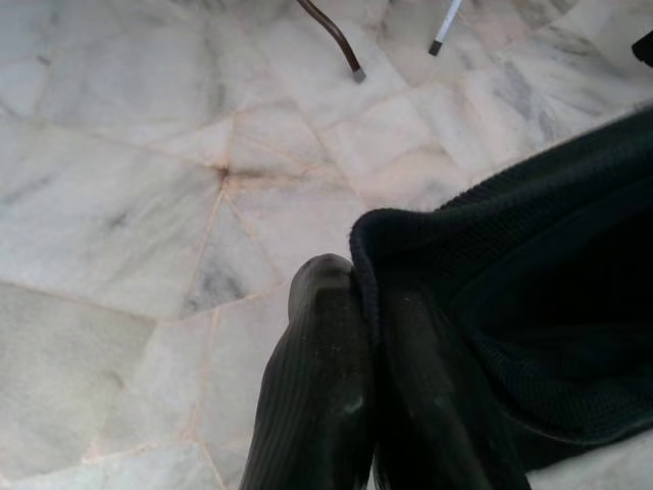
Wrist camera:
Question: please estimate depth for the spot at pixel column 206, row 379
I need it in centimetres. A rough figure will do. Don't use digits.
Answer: Sixty-two centimetres.

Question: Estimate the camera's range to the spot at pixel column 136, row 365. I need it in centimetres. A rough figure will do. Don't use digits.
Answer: Sixty-one centimetres.

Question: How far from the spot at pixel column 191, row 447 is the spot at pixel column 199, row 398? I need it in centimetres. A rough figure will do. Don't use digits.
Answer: Seven centimetres.

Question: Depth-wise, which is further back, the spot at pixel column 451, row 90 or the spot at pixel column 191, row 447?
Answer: The spot at pixel column 451, row 90.

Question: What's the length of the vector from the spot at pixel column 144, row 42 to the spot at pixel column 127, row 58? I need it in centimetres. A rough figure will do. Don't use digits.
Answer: Five centimetres.

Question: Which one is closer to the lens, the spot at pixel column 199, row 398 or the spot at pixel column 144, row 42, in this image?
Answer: The spot at pixel column 199, row 398.

